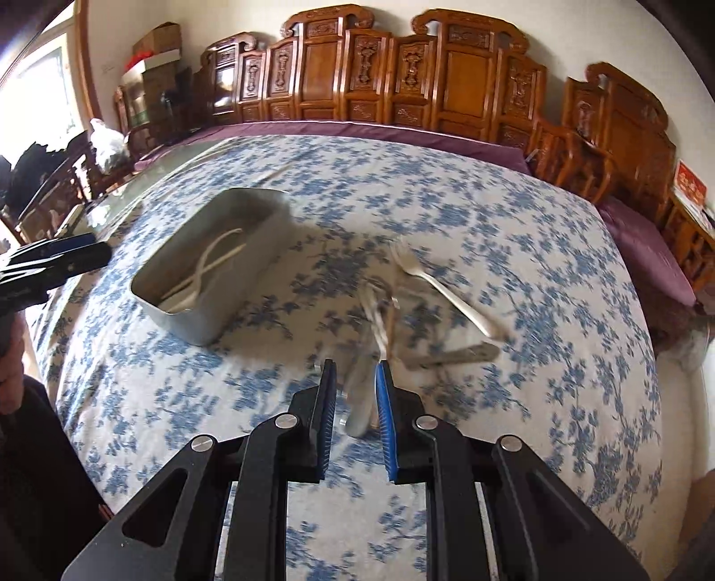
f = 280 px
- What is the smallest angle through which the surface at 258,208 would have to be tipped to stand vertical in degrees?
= 9
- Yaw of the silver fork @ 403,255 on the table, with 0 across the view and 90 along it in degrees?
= 56
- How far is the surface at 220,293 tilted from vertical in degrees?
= 1
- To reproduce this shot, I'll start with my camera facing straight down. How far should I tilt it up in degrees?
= 41
